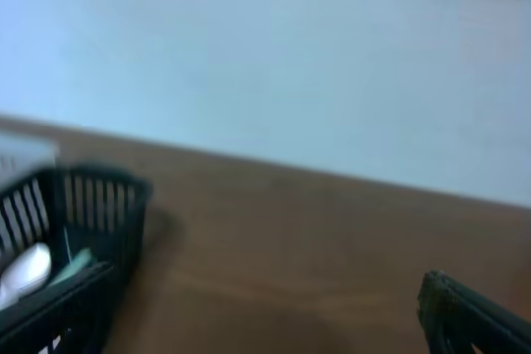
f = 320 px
fingers to the black basket at (73, 212) forward along the tool axis: 23.5 centimetres
TCP lateral offset to the black basket at (73, 212): left 22.1 centimetres
